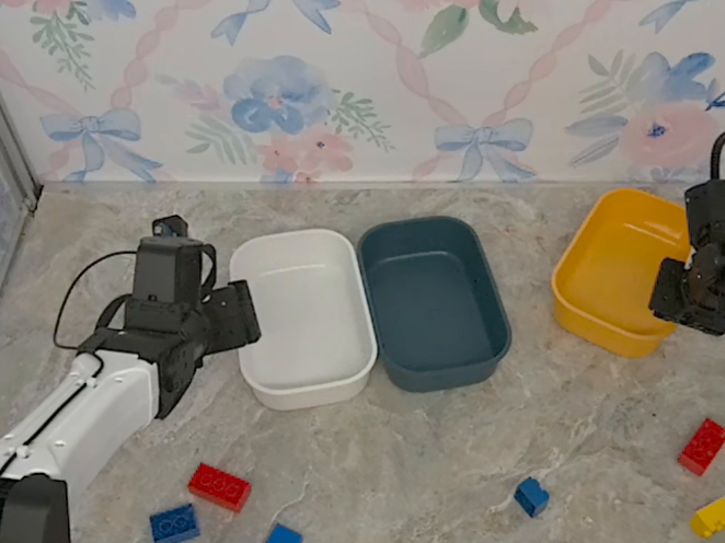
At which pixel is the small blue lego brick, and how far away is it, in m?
(532, 498), 0.896 m
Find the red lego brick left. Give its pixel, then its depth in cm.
(218, 485), 91.1 cm
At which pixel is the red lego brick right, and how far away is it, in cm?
(702, 450), 94.3 cm
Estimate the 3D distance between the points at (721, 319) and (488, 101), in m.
0.440
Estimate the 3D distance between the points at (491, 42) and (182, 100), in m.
0.431
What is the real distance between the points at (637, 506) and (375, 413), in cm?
31.8
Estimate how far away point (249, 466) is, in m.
0.950
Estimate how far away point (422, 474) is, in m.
0.944
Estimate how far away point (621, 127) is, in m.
1.192
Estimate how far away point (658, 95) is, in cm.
114.5
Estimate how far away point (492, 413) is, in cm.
99.4
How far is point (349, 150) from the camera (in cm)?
121.9
